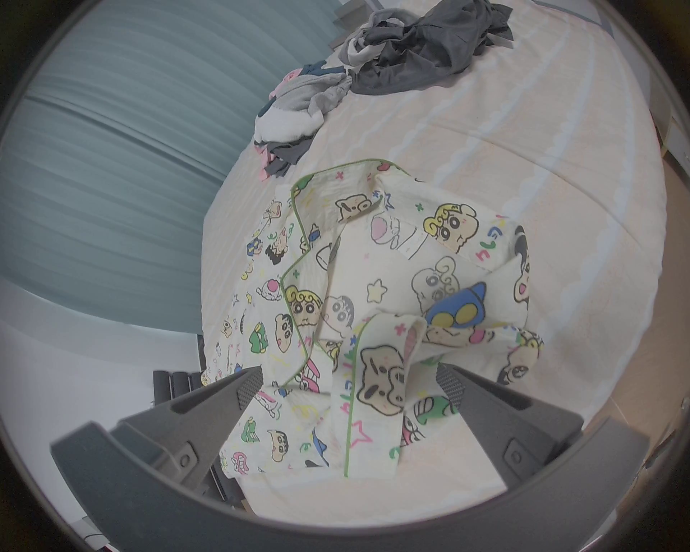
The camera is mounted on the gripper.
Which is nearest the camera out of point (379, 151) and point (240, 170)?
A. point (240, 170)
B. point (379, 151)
B
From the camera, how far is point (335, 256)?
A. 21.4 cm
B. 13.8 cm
A
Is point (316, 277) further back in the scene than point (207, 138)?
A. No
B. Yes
A
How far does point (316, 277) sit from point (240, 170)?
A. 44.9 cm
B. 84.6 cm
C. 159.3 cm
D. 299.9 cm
B
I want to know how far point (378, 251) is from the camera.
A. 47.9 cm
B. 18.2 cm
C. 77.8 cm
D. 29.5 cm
B
